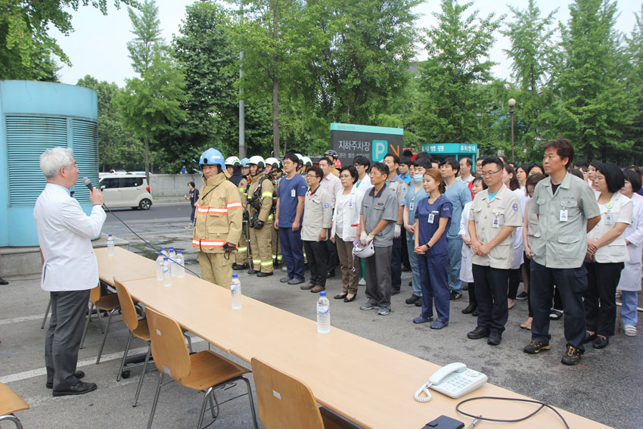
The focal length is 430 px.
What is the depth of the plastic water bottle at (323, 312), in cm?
305.7
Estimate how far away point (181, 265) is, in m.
4.936
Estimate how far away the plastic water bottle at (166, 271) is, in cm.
456.6
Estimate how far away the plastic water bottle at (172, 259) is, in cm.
489.1
